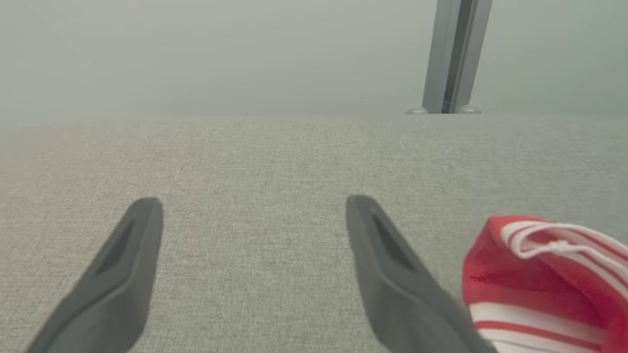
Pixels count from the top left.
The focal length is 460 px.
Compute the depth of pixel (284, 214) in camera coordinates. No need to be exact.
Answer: Around 29 cm.
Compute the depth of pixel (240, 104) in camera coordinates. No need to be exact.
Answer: Around 74 cm.
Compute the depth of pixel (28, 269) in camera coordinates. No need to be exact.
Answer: Around 25 cm.
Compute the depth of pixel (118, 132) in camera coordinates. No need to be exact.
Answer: Around 41 cm.
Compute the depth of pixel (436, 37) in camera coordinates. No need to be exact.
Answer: Around 68 cm.
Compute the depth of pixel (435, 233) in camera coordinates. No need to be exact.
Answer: Around 28 cm.
